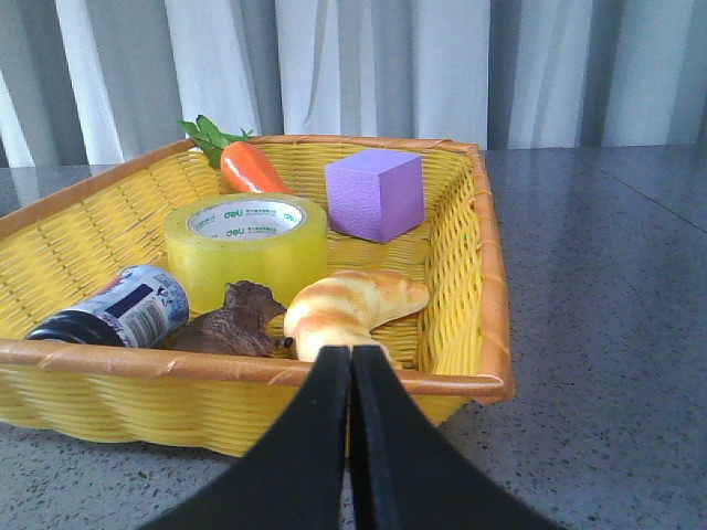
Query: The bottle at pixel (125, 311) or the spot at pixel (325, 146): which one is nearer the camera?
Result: the bottle at pixel (125, 311)
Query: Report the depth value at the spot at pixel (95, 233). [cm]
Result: 38.4 cm
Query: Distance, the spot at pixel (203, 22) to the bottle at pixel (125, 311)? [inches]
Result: 19.8 in
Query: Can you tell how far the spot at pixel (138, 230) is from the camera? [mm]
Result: 427 mm
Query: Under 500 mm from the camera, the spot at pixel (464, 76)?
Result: no
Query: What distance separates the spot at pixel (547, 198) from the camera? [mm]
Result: 564 mm
